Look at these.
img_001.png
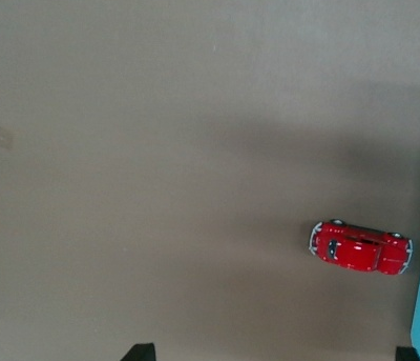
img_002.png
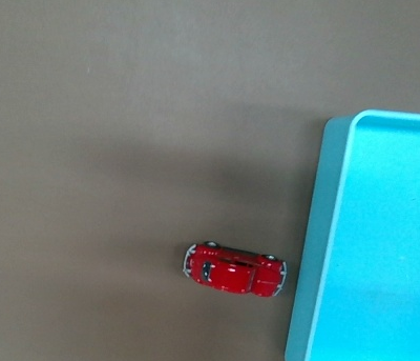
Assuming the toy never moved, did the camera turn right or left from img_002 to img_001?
Left

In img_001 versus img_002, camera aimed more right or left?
Left

